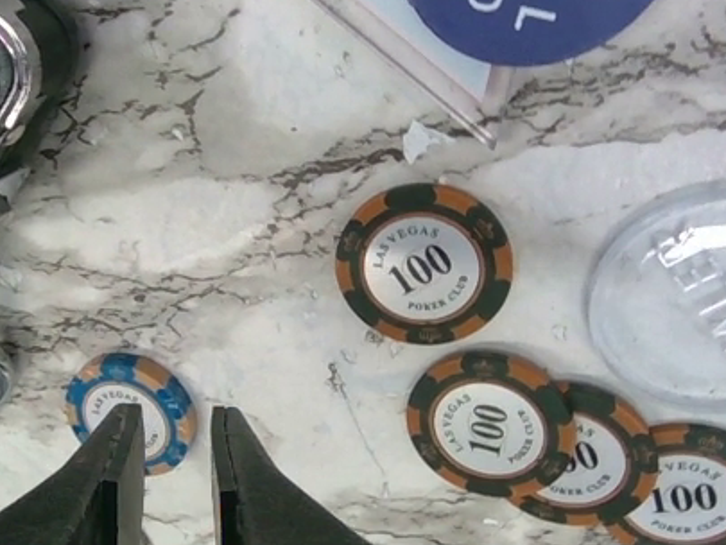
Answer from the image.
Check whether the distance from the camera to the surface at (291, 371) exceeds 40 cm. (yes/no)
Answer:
No.
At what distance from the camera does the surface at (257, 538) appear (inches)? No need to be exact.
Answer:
Roughly 3 in.
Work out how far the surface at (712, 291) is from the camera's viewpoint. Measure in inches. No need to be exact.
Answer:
Roughly 7 in.
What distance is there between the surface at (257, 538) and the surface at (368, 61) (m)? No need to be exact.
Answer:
Roughly 0.12 m.
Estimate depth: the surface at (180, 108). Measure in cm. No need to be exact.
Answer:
Roughly 18 cm.
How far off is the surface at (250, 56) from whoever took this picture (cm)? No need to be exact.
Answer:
Roughly 17 cm.
